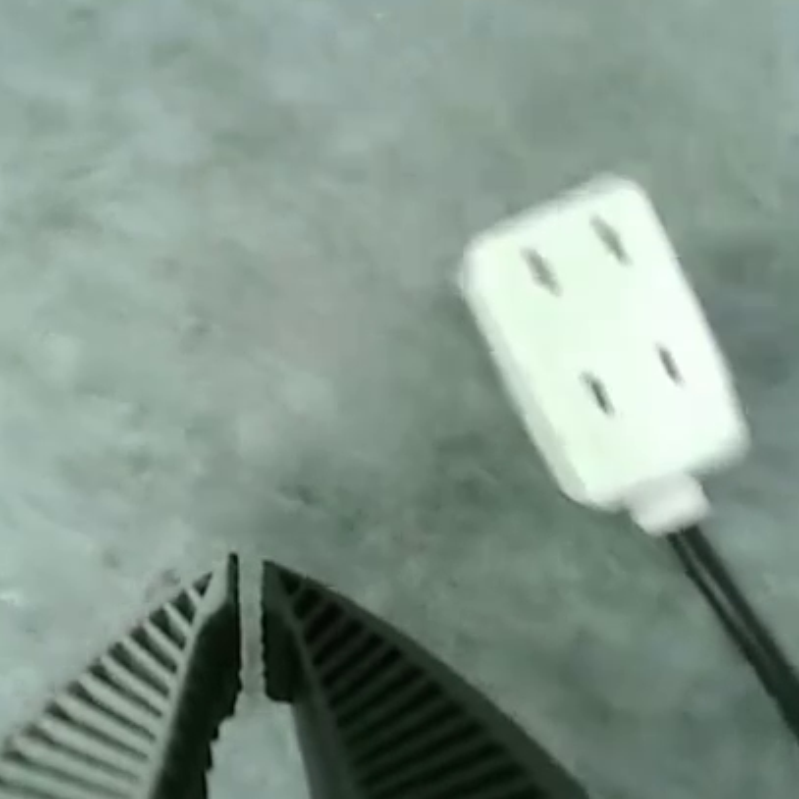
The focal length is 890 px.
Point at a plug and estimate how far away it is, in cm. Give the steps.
Location: (615, 372)
Opposite edges: (518, 409), (705, 323)
Apparent size = sqrt((705 - 518)^2 + (409 - 323)^2) = 206 px
Physical size: about 2.9 cm
Distance from the camera = focal length * physical size / apparent size = 890 * 2.9 / 206 = 12.5 cm
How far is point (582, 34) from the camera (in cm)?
15.5
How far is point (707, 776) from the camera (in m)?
0.132
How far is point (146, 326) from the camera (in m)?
0.153
